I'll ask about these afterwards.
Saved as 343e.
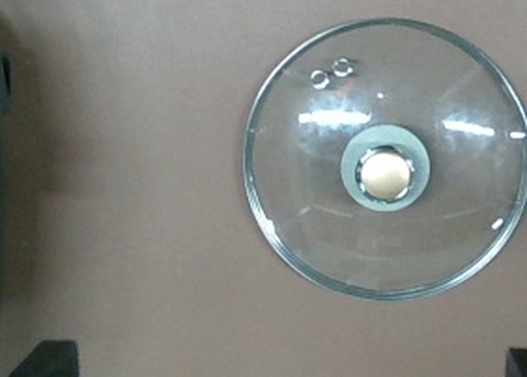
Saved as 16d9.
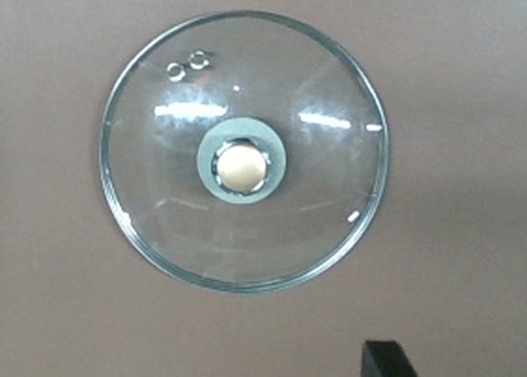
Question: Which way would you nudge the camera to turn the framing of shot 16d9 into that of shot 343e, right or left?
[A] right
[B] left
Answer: B

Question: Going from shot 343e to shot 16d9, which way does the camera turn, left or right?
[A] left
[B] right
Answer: B

